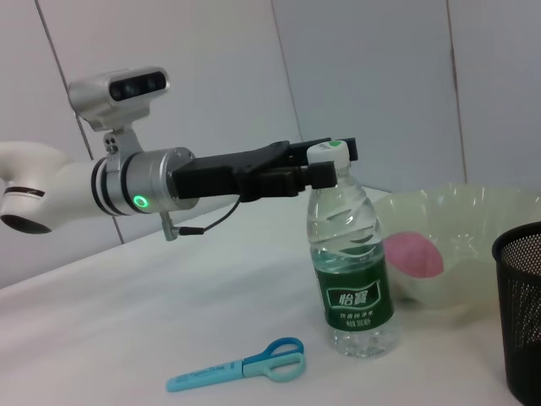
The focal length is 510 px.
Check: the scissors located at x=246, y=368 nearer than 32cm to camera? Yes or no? no
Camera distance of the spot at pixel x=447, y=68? 60.9cm
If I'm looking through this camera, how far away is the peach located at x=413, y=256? 46.8cm
